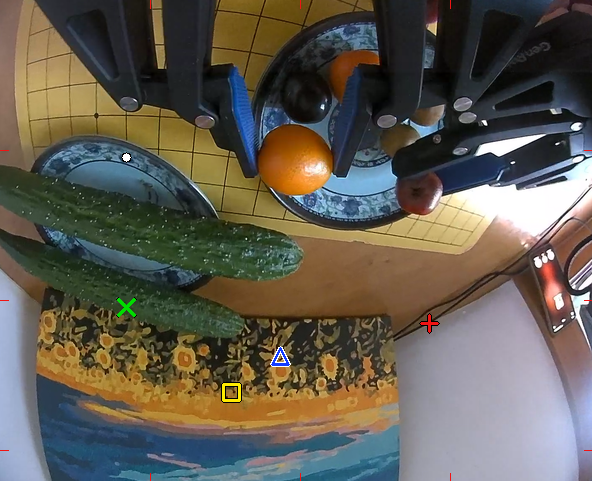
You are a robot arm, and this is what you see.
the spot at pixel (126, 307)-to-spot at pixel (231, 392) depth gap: 73 millimeters
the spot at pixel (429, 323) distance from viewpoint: 403 millimeters
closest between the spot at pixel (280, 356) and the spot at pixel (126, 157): The spot at pixel (126, 157)
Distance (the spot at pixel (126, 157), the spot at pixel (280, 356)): 255 millimeters
